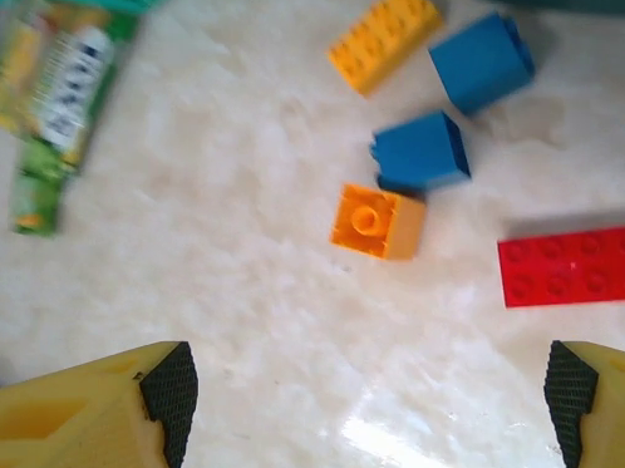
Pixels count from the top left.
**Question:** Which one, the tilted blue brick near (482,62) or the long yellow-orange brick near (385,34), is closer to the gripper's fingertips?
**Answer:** The tilted blue brick

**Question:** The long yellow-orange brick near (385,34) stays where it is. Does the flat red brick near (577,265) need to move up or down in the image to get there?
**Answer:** Up

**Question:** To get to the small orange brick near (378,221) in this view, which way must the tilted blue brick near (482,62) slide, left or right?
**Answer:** Left

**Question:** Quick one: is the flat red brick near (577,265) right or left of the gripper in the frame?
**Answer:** Right

